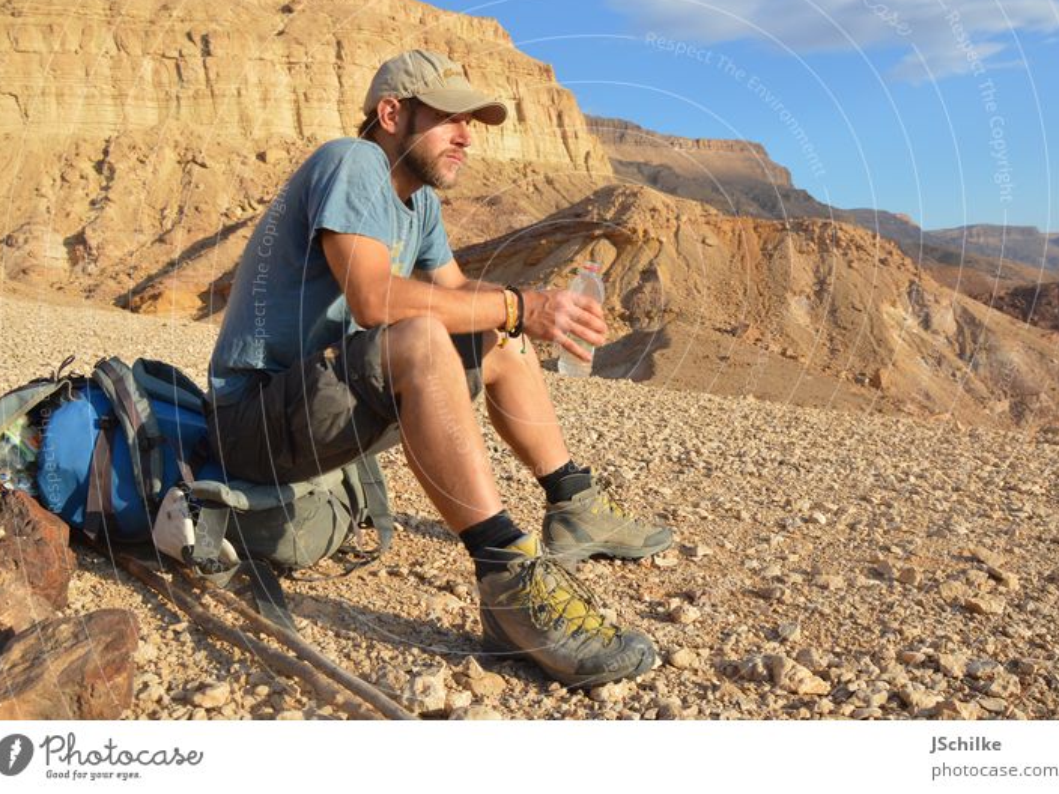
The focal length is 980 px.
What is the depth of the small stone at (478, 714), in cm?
250.4
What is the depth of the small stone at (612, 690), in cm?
267.6
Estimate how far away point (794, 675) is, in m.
2.72
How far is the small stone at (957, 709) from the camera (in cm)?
259.2
